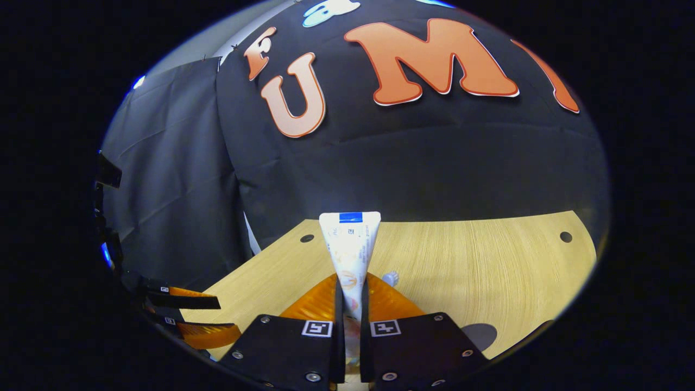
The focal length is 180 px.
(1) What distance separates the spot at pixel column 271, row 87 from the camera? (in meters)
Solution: about 0.500 m
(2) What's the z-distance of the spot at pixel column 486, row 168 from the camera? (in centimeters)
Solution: about 31.9 cm
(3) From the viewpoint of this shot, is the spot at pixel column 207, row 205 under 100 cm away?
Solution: yep
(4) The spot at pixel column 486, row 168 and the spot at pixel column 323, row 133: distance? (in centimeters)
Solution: about 47.8 cm
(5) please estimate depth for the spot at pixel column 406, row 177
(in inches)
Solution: about 17.8 in
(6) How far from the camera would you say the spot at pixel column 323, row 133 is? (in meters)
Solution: about 0.508 m
